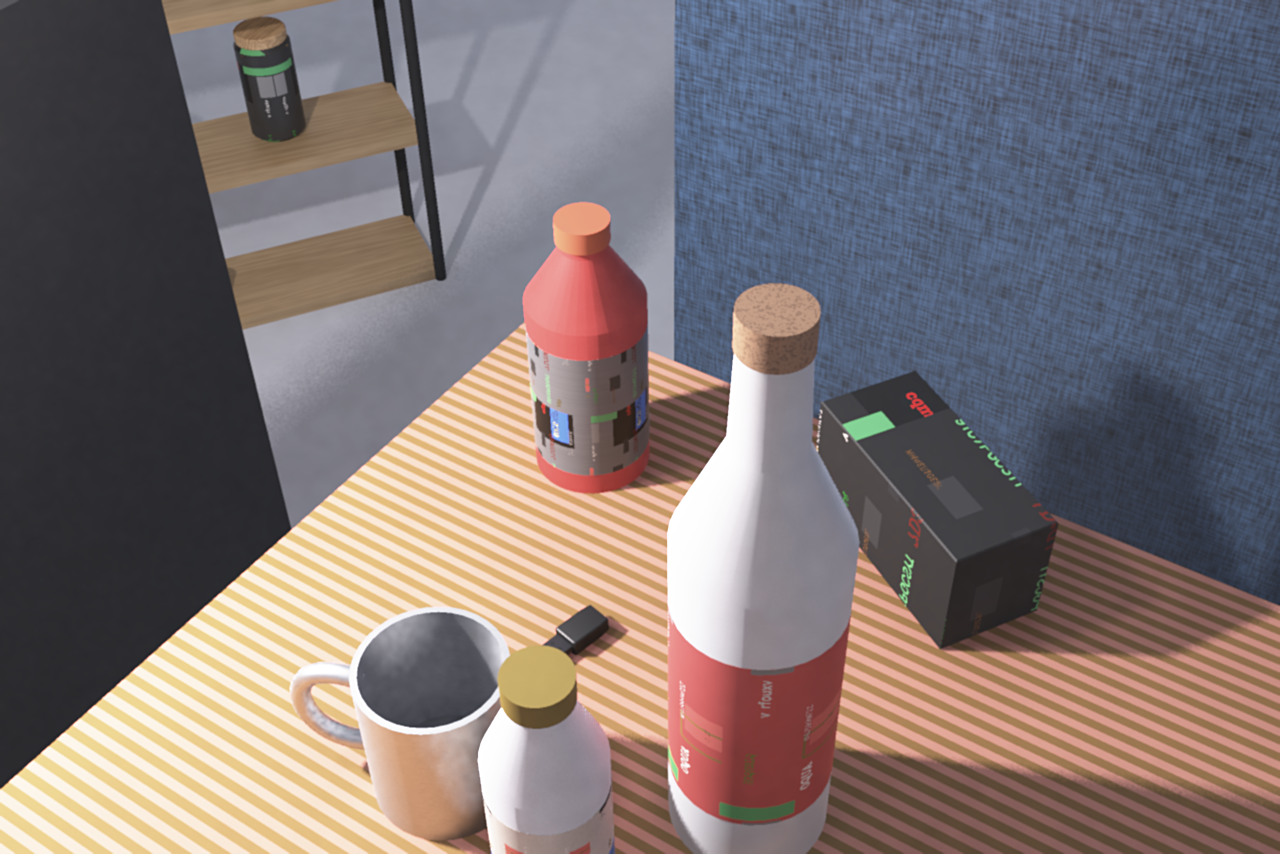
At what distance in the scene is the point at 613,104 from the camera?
2563 millimetres

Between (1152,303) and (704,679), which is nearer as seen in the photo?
(704,679)

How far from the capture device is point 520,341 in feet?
3.238

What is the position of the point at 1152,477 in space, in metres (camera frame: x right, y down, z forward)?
(0.357, 0.035, 1.049)

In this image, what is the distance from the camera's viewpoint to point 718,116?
1.077 metres

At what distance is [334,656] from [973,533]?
33.8cm

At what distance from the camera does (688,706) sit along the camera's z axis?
25.02 inches

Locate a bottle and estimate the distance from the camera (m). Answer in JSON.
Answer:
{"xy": [545, 762], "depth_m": 0.581}

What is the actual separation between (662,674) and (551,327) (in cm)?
19.3

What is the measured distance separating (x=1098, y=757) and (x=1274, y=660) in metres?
0.120

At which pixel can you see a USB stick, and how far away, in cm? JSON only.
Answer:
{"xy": [579, 631], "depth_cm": 79.2}

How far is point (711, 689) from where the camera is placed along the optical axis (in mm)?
614

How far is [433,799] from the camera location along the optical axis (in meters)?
0.689

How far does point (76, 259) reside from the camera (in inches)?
42.90

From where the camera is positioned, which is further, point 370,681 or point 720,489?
point 370,681

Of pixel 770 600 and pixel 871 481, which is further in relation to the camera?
pixel 871 481

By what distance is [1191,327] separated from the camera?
961mm

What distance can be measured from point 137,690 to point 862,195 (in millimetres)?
576

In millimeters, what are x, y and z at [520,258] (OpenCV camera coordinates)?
(-178, -251, 2240)
